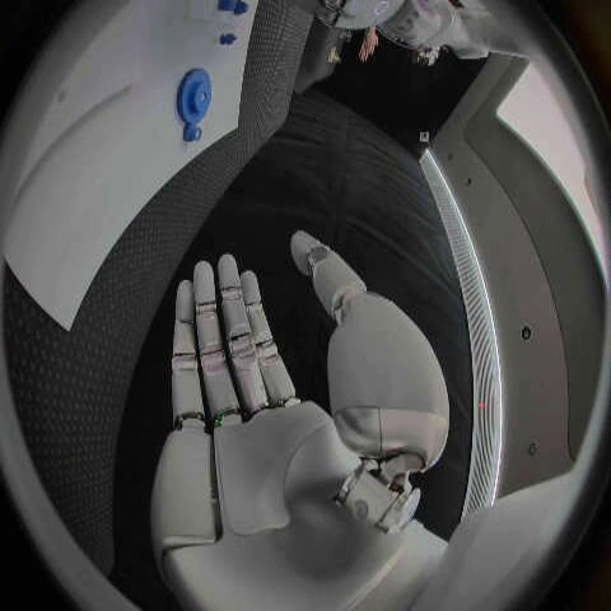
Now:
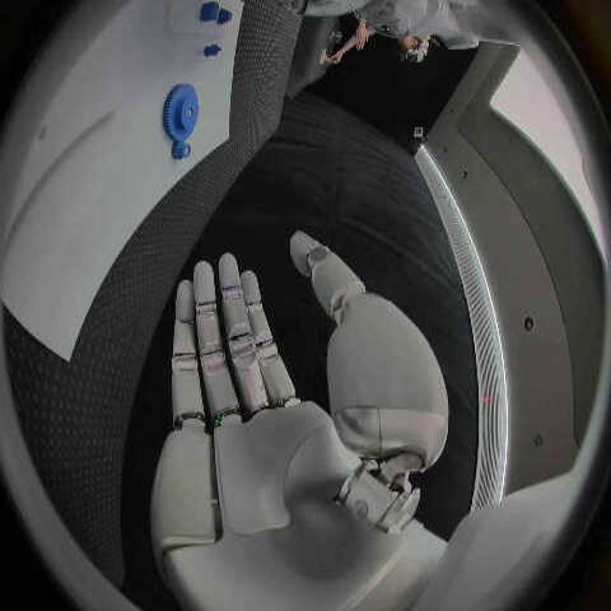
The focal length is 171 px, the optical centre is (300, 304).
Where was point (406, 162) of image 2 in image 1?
[410, 165]
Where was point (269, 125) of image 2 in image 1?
[276, 119]
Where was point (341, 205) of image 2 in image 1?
[345, 204]
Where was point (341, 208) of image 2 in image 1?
[345, 206]
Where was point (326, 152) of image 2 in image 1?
[331, 150]
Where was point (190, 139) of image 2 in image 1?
[201, 123]
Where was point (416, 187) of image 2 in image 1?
[420, 191]
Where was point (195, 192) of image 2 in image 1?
[202, 178]
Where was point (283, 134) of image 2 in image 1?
[289, 129]
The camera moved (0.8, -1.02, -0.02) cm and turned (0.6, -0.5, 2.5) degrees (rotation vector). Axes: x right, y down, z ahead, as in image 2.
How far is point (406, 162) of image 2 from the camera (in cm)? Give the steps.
Same point in image 1: (410, 165)
Lens distortion: too large to triangulate
Depth ≈ 184.0 cm
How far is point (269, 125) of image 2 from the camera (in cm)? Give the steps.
Same point in image 1: (276, 119)
Lens distortion: too large to triangulate
Depth ≈ 46.5 cm
